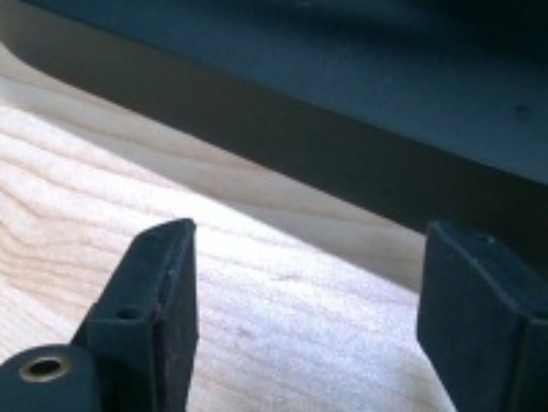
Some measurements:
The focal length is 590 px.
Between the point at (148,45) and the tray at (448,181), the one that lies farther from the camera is the point at (148,45).
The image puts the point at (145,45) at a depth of 5.4in.
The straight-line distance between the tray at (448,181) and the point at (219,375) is 2.3in.
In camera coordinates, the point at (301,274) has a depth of 5.2in.
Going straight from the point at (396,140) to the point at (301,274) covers 1.4in.
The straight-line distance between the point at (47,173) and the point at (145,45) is 1.9in.
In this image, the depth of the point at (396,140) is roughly 4.5in.
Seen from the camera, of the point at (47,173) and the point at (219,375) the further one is the point at (47,173).
